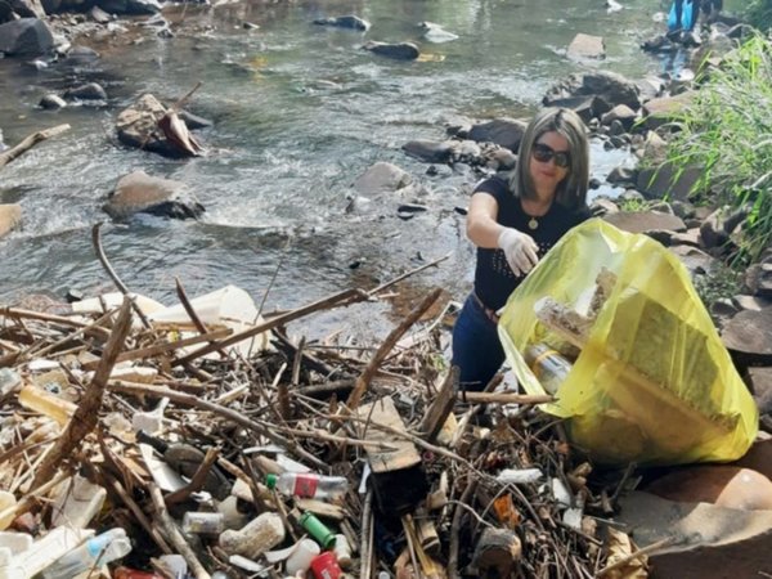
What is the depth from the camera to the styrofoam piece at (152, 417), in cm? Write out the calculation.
Edge pixels: (133, 429), (169, 398)
Actual span parallel to the image plane: about 15.1 cm
Span in pixels = sqrt((169 - 133)^2 + (429 - 398)^2) = 48 px
Focal length: about 800 px
Distance = focal length * actual span / span in pixels = 800 * 15.1 / 48 = 251.7 cm
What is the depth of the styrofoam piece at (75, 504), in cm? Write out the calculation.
Edge pixels: (52, 501), (104, 501)
Actual span parallel to the image plane: about 14.6 cm
Span in pixels = 104 - 52 = 52 px
Distance = focal length * actual span / span in pixels = 800 * 14.6 / 52 = 224.6 cm
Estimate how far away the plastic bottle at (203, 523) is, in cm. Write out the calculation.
Edge pixels: (181, 523), (225, 523)
Actual span parallel to the image plane: about 12.2 cm
Span in pixels = 225 - 181 = 44 px
Distance = focal length * actual span / span in pixels = 800 * 12.2 / 44 = 221.8 cm
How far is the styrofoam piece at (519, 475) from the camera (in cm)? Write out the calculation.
Edge pixels: (496, 476), (542, 475)
Actual span parallel to the image plane: about 14.4 cm
Span in pixels = sqrt((542 - 496)^2 + (476 - 475)^2) = 46 px
Distance = focal length * actual span / span in pixels = 800 * 14.4 / 46 = 250.4 cm
